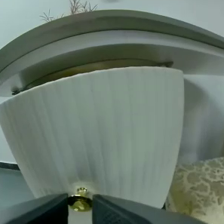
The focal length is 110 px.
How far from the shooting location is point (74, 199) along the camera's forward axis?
3.20 inches

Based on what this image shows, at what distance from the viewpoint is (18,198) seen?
55.9cm

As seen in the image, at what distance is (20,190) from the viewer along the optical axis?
0.650 metres

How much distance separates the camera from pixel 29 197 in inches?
23.81

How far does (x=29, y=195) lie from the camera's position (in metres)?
0.620
